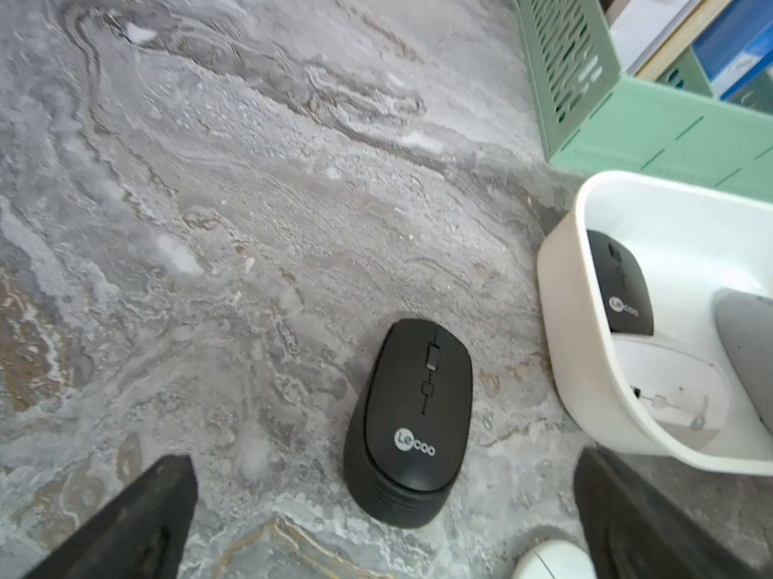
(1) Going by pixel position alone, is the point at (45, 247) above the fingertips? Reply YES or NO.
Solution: YES.
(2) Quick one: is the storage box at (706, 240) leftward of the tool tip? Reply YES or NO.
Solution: NO
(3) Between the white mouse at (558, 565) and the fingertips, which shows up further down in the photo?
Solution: In the photo, the white mouse at (558, 565) appears further down.
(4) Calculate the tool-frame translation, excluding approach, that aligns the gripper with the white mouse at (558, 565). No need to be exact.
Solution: The in-plane displacement from the gripper axis to the white mouse at (558, 565) amounts to 8 centimeters right and 13 centimeters down.
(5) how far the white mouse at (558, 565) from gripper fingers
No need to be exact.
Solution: Roughly 16 centimeters.
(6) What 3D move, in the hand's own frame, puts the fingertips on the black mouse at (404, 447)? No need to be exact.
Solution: Move the gripper 1 centimeter to the right, 8 centimeters down and 6 centimeters forward.
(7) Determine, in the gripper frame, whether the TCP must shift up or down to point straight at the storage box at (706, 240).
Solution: In the gripper frame, the vertical direction toward the storage box at (706, 240) is down.
